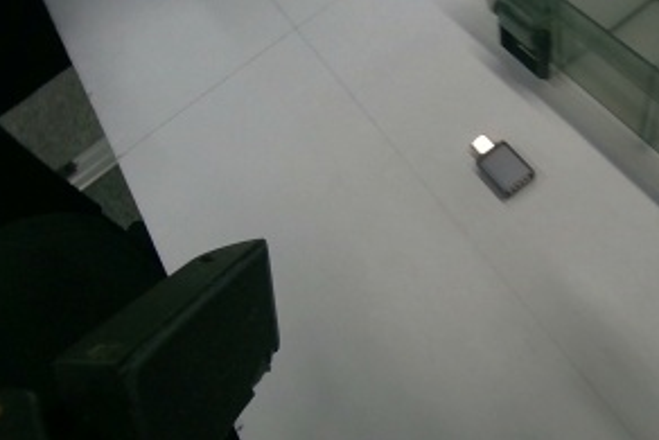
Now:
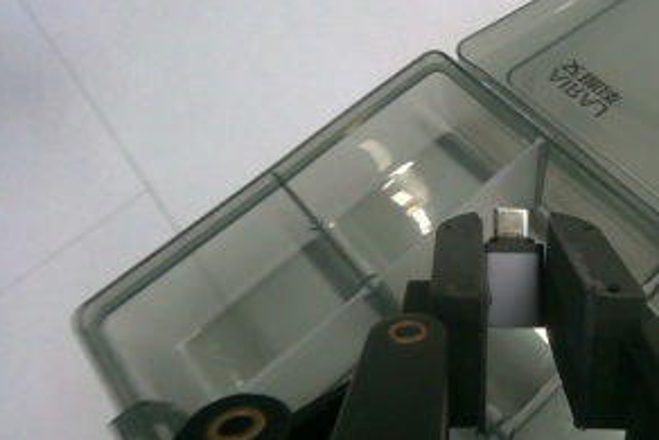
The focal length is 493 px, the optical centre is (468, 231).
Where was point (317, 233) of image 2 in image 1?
out of view
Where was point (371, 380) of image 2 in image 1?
on the gripper
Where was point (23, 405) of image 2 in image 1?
[379, 53]
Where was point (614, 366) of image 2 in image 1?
out of view
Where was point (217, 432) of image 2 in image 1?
on the gripper
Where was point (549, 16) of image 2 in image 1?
out of view
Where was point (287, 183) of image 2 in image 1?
out of view
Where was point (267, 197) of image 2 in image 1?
out of view
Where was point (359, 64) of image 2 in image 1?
out of view
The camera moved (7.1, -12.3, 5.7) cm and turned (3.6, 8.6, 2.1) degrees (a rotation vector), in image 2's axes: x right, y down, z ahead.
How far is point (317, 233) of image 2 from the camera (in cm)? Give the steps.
Same point in image 1: out of view, so can't triangulate
Depth: about 17.7 cm
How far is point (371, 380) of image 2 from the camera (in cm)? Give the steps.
Same point in image 1: it moves with the camera, so can't triangulate
Depth: about 6.1 cm
